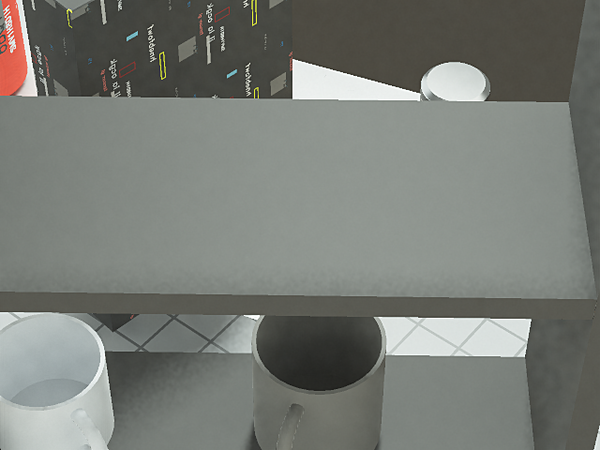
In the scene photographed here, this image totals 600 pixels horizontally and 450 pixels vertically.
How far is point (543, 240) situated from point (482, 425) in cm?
26.3

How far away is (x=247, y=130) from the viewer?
97.6 centimetres

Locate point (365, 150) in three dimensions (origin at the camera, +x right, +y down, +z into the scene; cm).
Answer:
(4.0, -4.5, 96.4)

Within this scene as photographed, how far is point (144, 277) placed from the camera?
2.935 ft

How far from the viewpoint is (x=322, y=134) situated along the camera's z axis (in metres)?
0.97

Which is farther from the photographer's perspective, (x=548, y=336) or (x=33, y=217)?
(x=548, y=336)

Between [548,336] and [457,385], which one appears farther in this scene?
[457,385]

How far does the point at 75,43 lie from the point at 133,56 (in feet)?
0.19

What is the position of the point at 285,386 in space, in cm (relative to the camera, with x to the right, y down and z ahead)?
(-1.0, 10.6, 104.3)

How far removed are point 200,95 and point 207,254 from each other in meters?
0.25

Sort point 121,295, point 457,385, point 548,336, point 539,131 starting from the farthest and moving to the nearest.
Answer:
point 457,385, point 548,336, point 539,131, point 121,295

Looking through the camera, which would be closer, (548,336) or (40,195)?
(40,195)

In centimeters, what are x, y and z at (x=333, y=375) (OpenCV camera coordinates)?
(2.4, 11.0, 116.5)

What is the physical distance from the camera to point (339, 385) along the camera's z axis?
115.9cm

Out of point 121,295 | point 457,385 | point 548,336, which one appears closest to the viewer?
point 121,295

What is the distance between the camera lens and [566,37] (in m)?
1.69

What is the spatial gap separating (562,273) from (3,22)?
627 mm

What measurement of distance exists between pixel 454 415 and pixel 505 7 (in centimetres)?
69.9

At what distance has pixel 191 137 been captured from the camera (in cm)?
97.2

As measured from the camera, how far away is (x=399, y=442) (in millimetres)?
1130

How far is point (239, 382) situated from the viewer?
116.5 cm

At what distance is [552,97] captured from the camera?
1.76 metres

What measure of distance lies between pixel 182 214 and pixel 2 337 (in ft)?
0.78
